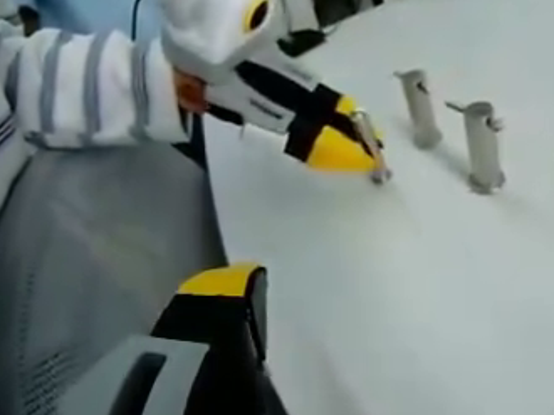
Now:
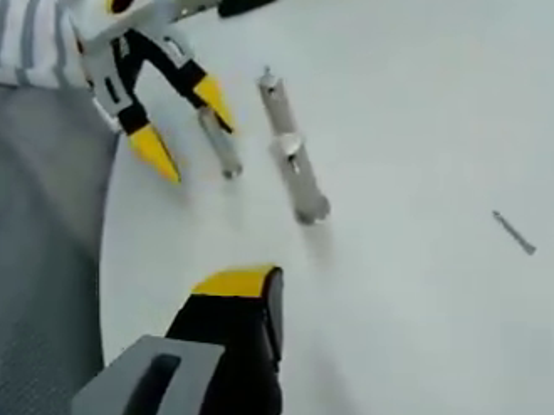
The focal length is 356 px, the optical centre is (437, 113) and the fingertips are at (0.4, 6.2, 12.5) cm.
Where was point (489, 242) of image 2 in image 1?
out of view
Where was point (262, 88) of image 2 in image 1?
[408, 84]
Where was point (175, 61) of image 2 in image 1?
[305, 85]
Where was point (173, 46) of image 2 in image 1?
[295, 72]
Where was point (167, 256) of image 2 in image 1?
[349, 262]
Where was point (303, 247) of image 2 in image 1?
[491, 212]
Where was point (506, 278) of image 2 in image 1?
out of view
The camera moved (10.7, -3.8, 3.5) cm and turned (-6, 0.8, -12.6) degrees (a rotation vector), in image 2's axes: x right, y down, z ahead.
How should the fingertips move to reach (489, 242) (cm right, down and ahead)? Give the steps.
In image 1: out of view, so can't triangulate
Estimated depth ≈ 21.3 cm
Right of the camera ≈ 3.3 cm
Down from the camera ≈ 8.1 cm
Offset = (right, down, depth) − fingertips = (3.3, 8.1, 21.3) − (0.4, 6.2, 12.5) = (2.9, 1.9, 8.8) cm
Between the fingers? no
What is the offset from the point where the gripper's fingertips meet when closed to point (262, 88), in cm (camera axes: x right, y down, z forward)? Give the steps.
In image 1: (408, 84)
Lens distortion: too large to triangulate
Estimated depth ≈ 23.3 cm
Right of the camera ≈ -12.6 cm
Down from the camera ≈ -1.8 cm
Offset = (right, down, depth) − fingertips = (-12.6, -1.8, 23.3) − (0.4, 6.2, 12.5) = (-13.0, -8.0, 10.8) cm
Between the fingers? no
